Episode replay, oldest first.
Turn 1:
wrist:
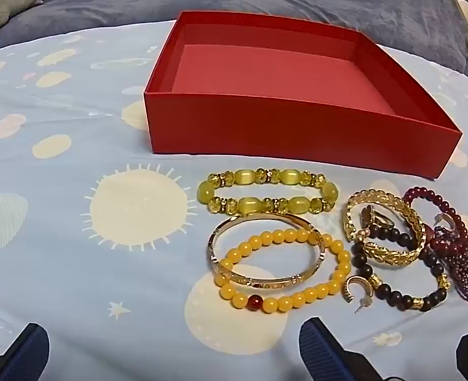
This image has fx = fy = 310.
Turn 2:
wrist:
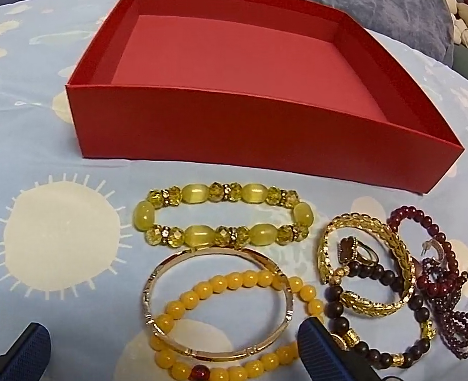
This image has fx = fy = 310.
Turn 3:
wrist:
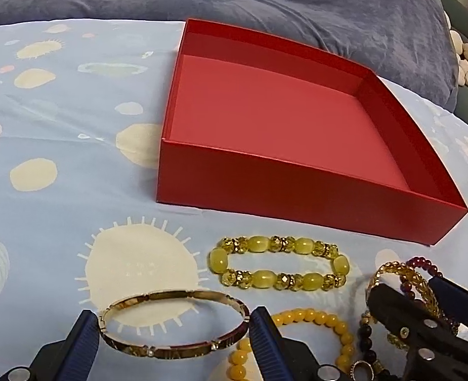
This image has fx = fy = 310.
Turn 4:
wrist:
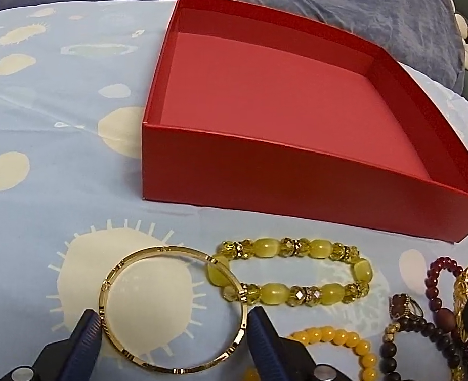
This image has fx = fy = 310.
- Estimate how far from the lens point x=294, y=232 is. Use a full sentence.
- Relative to the camera, point x=294, y=232 sits at a depth of 16.5 cm.
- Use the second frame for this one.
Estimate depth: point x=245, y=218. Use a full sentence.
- Seen from the camera, point x=245, y=218 lies at a depth of 15.8 cm.
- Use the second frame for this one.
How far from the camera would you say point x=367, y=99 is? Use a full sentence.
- Seen from the camera, point x=367, y=99 lies at a depth of 27.4 cm.
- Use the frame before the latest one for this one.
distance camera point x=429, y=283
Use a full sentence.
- From where the picture was taken, point x=429, y=283 is about 17.1 cm away.
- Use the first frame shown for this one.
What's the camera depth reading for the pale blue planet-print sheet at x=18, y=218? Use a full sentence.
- The z-distance from the camera to the pale blue planet-print sheet at x=18, y=218 is 16.6 cm.
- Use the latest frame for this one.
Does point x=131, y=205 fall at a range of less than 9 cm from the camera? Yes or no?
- No.
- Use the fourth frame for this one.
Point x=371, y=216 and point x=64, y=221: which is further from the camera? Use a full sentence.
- Ranking point x=371, y=216 and point x=64, y=221 by depth, the farther comes out as point x=371, y=216.
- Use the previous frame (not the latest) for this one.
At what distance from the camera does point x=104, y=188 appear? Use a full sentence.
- Seen from the camera, point x=104, y=188 lies at a depth of 18.5 cm.
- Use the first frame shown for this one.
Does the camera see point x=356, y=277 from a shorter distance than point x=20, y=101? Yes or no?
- Yes.
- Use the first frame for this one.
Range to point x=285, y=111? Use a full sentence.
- From where the picture was taken, point x=285, y=111 is about 19.4 cm away.
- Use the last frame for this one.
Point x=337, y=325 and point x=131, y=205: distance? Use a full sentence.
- The 3D distance between point x=337, y=325 and point x=131, y=205 comes to 12.0 cm.
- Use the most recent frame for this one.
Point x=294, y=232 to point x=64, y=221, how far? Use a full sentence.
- The straight-line distance between point x=294, y=232 and point x=64, y=221 is 11.9 cm.
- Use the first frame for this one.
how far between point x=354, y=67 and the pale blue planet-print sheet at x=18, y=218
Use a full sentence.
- Measured point to point, point x=354, y=67 and the pale blue planet-print sheet at x=18, y=218 are 41.8 cm apart.
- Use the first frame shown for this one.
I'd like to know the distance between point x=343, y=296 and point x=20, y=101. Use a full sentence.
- The distance of point x=343, y=296 from point x=20, y=101 is about 35.3 cm.
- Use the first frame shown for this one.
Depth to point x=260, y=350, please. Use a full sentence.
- Measured from the camera, point x=260, y=350 is 12.7 cm away.
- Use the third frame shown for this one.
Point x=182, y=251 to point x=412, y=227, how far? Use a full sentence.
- The distance separating point x=182, y=251 and point x=412, y=227 is roughly 17.8 cm.
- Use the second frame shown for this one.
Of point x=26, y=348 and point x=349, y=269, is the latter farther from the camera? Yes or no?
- Yes.
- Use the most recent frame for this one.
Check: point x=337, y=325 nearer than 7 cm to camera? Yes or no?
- No.
